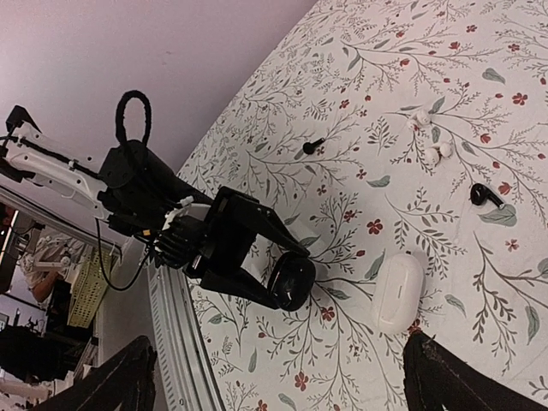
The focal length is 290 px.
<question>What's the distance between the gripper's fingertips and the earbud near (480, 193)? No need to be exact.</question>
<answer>It's 21 centimetres.</answer>
